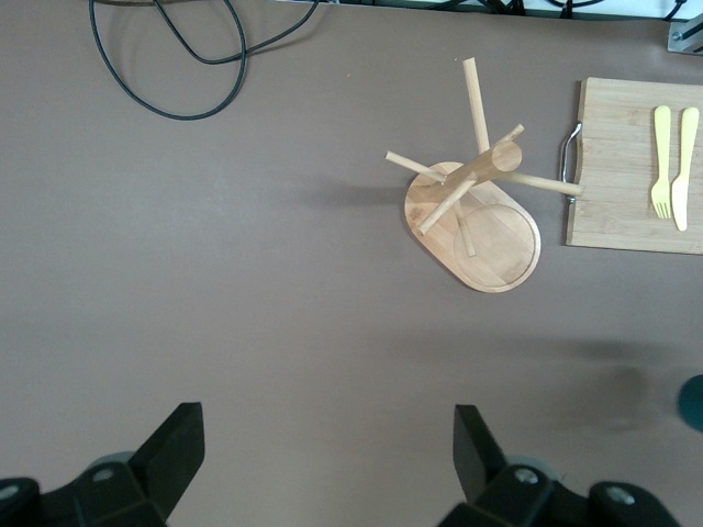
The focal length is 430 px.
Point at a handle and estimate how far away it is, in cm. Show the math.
Location: (662, 112)
Endpoints: (662, 105), (662, 177)
Size in the image = 177 - 105 = 72 px
Physical size: about 10.1 cm
Distance = focal length * physical size / size in the image = 430 * 10.1 / 72 = 60.3 cm
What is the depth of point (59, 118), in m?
0.60
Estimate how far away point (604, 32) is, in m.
0.61
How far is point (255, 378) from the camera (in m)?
0.63
